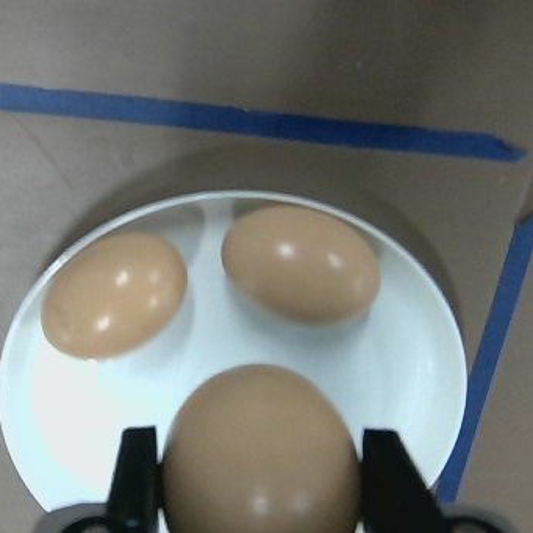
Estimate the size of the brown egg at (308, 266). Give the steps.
Actual size ≈ 5.7 cm
Edges: (231, 228), (374, 299)
Size in pixels = sqrt((374 - 231)^2 + (299 - 228)^2) = 160 px
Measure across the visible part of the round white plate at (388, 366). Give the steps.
Actual size ≈ 17.5 cm
Edges: (1, 360), (457, 328)
Size in pixels = sqrt((457 - 1)^2 + (360 - 328)^2) = 457 px
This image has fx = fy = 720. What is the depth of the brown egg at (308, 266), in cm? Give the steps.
Depth = focal length * actual size / size in pixels = 720 * 5.7 / 160 = 25.6 cm
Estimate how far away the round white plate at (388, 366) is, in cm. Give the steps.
Depth = focal length * actual size / size in pixels = 720 * 17.5 / 457 = 27.6 cm
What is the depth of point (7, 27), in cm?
25.4
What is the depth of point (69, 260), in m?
0.26
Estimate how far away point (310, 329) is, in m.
0.29
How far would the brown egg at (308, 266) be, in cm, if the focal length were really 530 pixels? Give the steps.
Depth = focal length * actual size / size in pixels = 530 * 5.7 / 160 = 18.9 cm
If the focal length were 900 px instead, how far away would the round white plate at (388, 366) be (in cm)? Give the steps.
Depth = focal length * actual size / size in pixels = 900 * 17.5 / 457 = 34.5 cm
